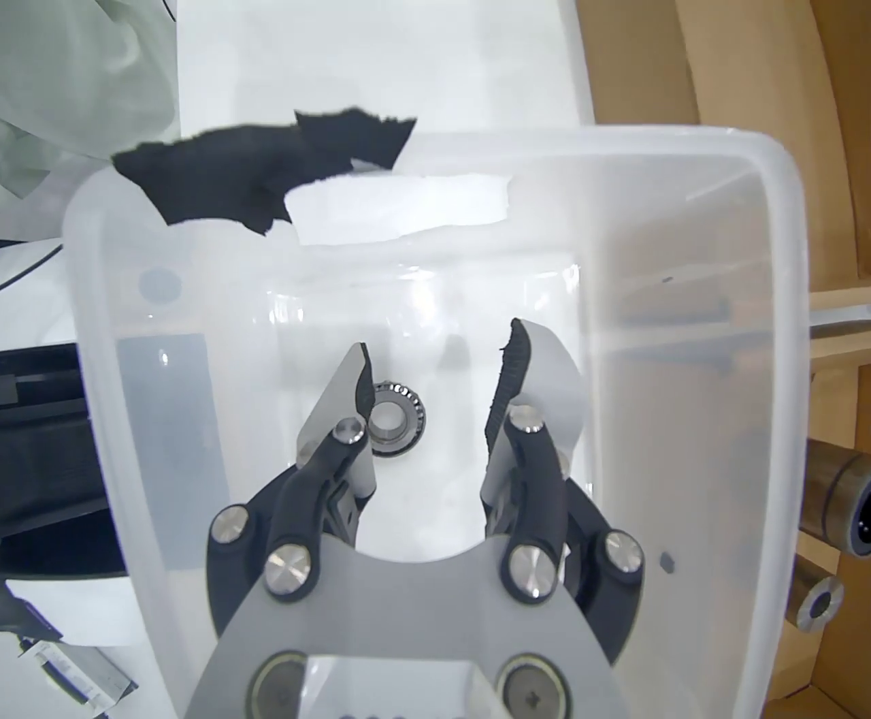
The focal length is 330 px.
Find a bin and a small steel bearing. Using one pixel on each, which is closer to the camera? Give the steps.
Bin: at (679, 407), depth: about 12.7 cm
Small steel bearing: at (395, 427), depth: about 16.8 cm
Comparison: 12.7 < 16.8
Closer to the camera: bin
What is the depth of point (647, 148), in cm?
8.3
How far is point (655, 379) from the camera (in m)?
0.139
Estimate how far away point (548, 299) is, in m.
0.178
